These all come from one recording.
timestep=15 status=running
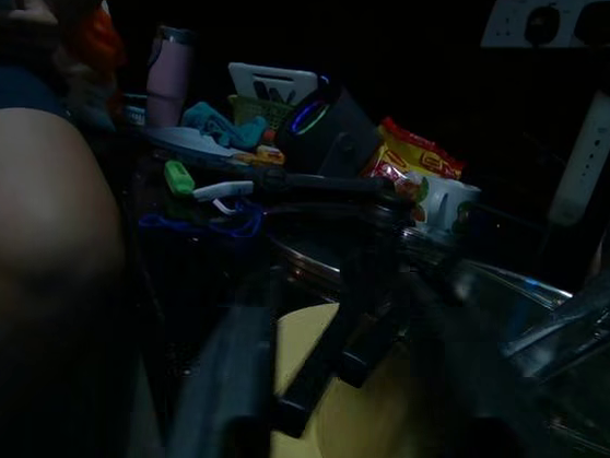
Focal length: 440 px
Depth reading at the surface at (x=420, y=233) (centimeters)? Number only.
49.8
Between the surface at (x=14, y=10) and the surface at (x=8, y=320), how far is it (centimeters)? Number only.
32.5
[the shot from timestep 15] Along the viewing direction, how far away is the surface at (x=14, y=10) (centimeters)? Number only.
44.1
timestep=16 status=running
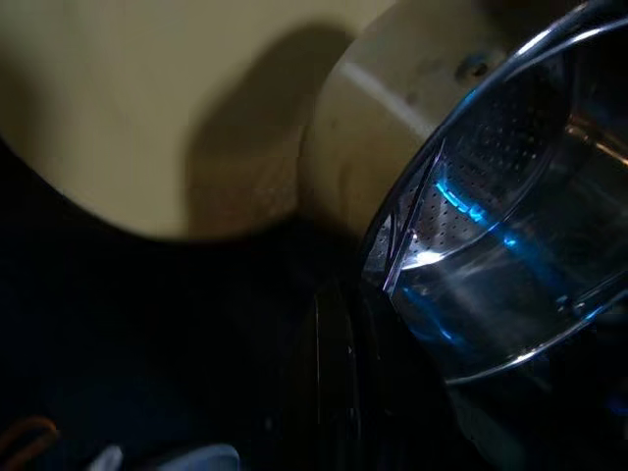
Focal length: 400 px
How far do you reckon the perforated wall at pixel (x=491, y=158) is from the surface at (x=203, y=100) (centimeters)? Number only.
13.4
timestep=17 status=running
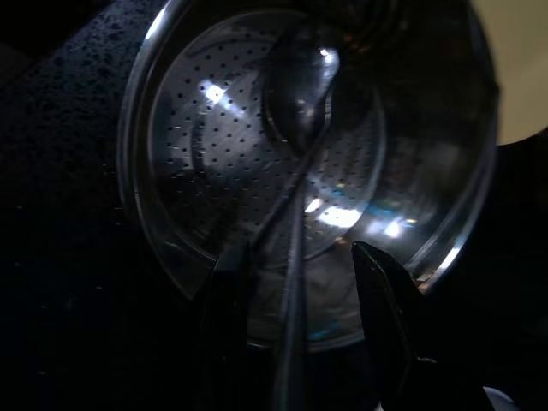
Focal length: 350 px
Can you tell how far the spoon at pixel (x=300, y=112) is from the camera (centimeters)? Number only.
18.3
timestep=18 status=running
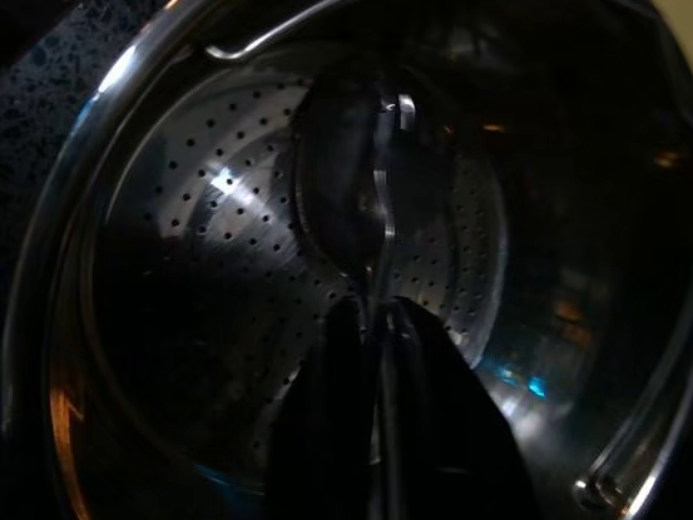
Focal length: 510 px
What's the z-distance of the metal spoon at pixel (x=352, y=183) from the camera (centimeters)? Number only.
11.9
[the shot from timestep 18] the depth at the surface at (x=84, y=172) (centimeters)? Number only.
8.4
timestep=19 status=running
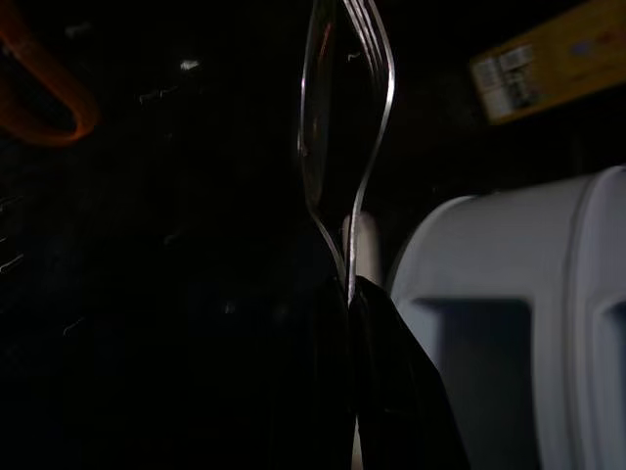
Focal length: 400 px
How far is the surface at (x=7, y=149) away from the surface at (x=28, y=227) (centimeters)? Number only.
2.7
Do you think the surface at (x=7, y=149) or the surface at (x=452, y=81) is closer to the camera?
surface at (x=7, y=149)
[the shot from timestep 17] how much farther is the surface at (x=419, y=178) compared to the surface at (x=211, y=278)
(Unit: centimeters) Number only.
12.2
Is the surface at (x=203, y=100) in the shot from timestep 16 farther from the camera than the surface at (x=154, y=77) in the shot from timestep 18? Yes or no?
Yes
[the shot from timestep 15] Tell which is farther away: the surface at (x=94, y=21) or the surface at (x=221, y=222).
surface at (x=94, y=21)
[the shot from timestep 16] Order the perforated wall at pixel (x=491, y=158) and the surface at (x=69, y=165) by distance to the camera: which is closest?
surface at (x=69, y=165)
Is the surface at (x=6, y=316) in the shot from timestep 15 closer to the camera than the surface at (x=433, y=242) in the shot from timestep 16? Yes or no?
No
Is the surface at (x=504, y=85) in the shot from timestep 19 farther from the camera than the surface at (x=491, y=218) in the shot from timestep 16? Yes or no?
Yes
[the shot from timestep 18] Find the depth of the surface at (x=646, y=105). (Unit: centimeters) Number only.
15.5
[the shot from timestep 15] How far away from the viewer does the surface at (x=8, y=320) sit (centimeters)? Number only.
32.4
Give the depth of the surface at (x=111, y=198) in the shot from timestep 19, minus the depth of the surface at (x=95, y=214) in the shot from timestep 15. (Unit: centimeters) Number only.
-19.8
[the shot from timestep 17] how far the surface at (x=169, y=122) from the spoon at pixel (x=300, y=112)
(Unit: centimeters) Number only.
6.8
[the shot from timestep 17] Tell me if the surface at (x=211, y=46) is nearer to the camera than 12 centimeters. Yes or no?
No
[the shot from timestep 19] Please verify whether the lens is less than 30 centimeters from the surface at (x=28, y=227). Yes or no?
Yes
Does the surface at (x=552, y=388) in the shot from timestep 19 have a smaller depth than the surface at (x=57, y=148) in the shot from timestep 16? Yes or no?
No
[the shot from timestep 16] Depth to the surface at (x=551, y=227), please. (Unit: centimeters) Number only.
20.0
